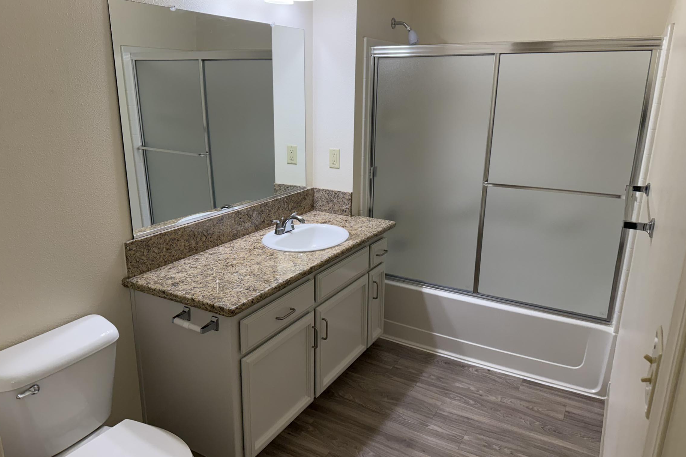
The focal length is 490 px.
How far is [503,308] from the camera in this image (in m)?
2.77

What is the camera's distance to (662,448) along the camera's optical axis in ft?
1.96

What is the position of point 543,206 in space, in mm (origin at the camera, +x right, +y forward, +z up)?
(1054, 2586, 115)

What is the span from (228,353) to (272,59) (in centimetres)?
152

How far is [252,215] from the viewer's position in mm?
2490

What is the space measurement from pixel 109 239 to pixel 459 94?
1911 mm

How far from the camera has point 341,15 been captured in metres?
2.64

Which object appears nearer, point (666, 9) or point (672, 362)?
point (672, 362)

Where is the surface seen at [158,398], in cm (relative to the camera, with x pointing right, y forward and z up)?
(-76, 201, -70)

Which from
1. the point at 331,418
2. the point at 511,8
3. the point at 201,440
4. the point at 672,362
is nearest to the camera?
the point at 672,362

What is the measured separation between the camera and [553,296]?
2659mm

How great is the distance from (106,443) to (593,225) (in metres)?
2.34

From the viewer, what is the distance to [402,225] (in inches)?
119

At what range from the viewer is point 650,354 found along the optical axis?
0.90 meters

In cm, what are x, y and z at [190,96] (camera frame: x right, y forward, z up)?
(-65, 205, 56)

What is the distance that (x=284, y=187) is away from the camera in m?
2.73

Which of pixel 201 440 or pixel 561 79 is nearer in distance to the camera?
pixel 201 440

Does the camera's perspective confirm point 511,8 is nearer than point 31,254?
No

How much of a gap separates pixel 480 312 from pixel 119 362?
6.26 feet

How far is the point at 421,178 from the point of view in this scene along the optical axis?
2886mm

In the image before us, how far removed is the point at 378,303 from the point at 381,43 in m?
1.53

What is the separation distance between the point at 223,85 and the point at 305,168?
796 millimetres

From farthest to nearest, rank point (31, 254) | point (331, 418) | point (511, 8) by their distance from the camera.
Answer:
point (511, 8), point (331, 418), point (31, 254)
